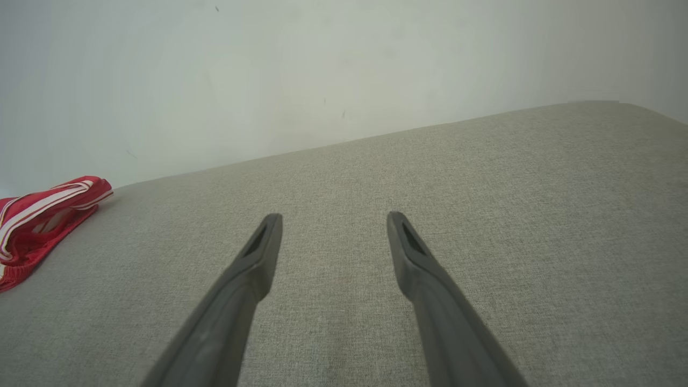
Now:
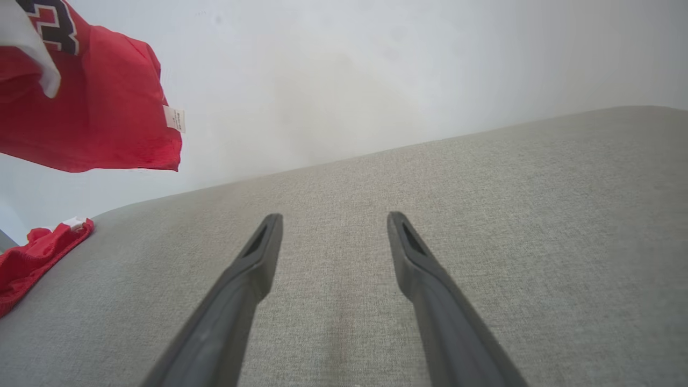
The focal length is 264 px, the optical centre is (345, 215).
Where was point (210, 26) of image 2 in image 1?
[210, 14]
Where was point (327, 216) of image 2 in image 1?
[320, 191]
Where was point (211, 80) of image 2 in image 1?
[210, 66]
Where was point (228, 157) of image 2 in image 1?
[225, 141]
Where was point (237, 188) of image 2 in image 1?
[237, 169]
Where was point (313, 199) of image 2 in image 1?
[307, 177]
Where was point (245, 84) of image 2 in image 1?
[243, 71]
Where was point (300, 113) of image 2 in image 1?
[295, 100]
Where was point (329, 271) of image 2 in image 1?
[321, 233]
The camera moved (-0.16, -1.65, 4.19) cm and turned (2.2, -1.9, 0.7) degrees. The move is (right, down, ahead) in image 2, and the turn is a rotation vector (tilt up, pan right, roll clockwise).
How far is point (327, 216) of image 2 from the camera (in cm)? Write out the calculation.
Match in image 1: (320, 191)
Lens distortion: small
Without the rotation = (320, 191) rotated by (-2.2, 1.9, -0.7) degrees = (329, 201)
Parallax in y = 201 - 216 = -15 px
Pixels from centre = 201 - 215 = -14 px
Depth = (focal length * move down - pixels from centre * move ahead) / parallax = (264 * (-1.65) - (-14) * 4.19) / (-15) = (-435.6 - (-58.66)) / (-15) = -376.94 / (-15) = 25.1 cm
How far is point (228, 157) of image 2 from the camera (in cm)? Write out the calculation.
Match in image 1: (225, 141)
Lens distortion: small
Without the rotation = (225, 141) rotated by (-2.2, 1.9, -0.7) degrees = (236, 154)
Parallax in x = 236 - 228 = 8 px, too small to triangulate
Depth by eye ≈ 57.0 cm
